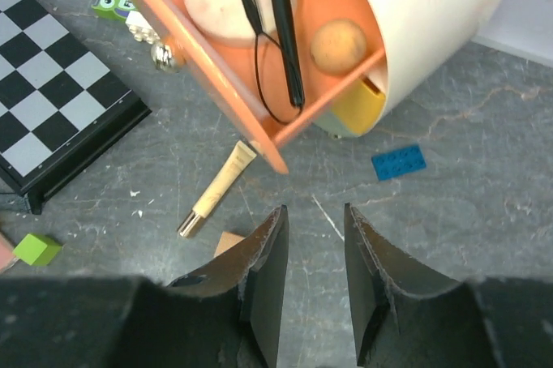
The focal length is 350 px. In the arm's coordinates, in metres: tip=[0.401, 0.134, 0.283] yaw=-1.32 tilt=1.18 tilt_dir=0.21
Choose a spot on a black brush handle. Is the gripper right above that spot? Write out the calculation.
Black brush handle: pixel (281, 5)
Where the gripper would land: (294, 256)
Error right in the image ~ -0.020 m
Error up in the image ~ 0.167 m
Image right, in the arm's axes = (cos(yaw), sin(yaw)) = (cos(-1.32), sin(-1.32)) = (0.248, -0.969)
Image up, in the arm's axes = (-sin(yaw), cos(yaw)) = (0.969, 0.248)
Move = error right * image right + error up * image up = -0.020 * (0.248, -0.969) + 0.167 * (0.969, 0.248) = (0.157, 0.061) m
New position = tip + move = (0.401, 0.134) + (0.157, 0.061) = (0.558, 0.195) m
Distance to move = sqrt(0.157**2 + 0.061**2) = 0.168 m
Lined up (within 0.02 m)? 0.168 >= 0.02, so no
